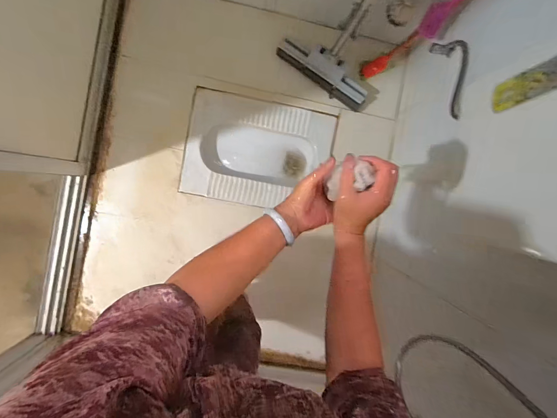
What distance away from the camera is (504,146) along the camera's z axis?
0.520 meters

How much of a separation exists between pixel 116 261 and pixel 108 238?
3.53 inches

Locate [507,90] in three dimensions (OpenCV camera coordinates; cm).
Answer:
(40.6, -21.1, 52.6)

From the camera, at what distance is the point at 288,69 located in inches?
42.95

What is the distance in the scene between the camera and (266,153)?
1.187m

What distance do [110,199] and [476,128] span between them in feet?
3.727

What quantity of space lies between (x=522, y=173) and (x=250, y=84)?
89.8 centimetres

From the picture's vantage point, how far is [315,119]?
3.732 ft

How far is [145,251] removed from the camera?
112.4cm

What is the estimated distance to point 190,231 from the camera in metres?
1.133

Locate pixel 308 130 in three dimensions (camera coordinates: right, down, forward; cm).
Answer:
(11.9, -30.5, 115.4)

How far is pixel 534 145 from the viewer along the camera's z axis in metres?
0.462

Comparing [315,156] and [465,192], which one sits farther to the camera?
[315,156]

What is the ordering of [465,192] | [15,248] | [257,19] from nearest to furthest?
[465,192] → [257,19] → [15,248]

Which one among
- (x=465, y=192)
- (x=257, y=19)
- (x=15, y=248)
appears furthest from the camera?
(x=15, y=248)

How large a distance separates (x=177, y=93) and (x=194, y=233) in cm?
52.6

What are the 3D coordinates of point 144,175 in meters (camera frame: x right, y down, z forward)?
(-0.503, -0.126, 1.114)

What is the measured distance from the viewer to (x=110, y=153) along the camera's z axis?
1.078 metres

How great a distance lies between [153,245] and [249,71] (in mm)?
746

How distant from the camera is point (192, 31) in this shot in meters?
1.045

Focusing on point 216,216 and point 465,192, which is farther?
point 216,216

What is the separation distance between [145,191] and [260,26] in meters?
0.728

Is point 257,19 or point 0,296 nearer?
point 257,19
